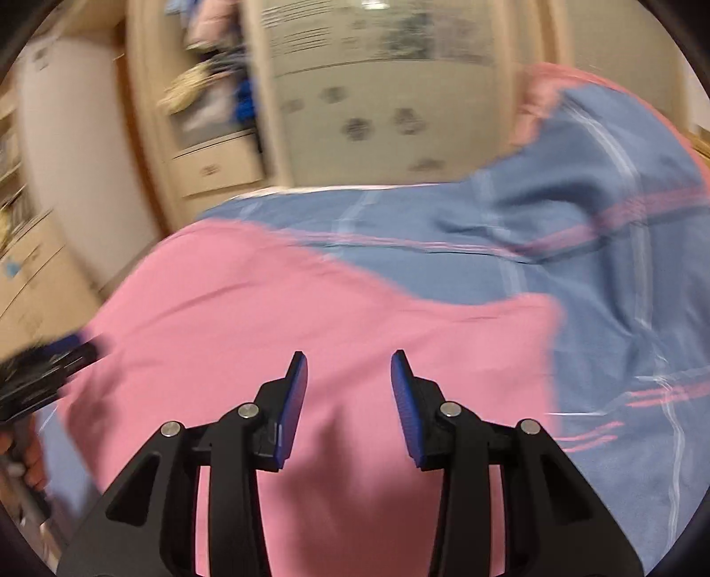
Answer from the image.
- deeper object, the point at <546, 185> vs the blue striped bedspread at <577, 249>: the point at <546, 185>
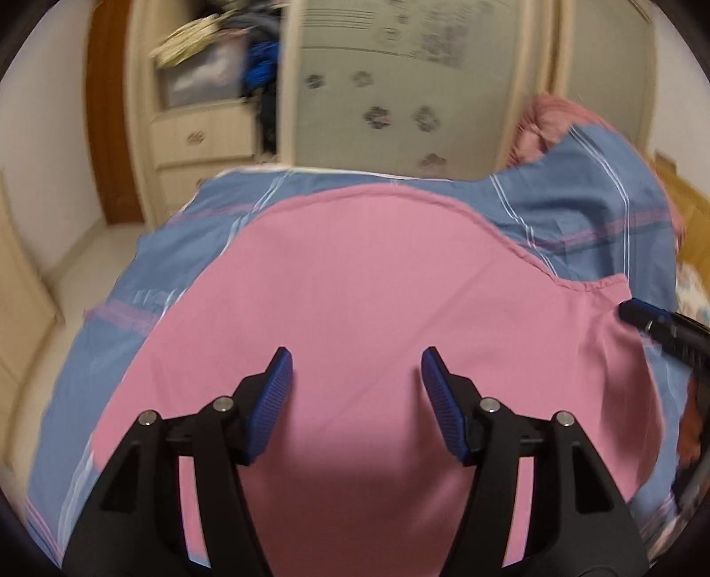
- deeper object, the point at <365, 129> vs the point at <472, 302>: the point at <365, 129>
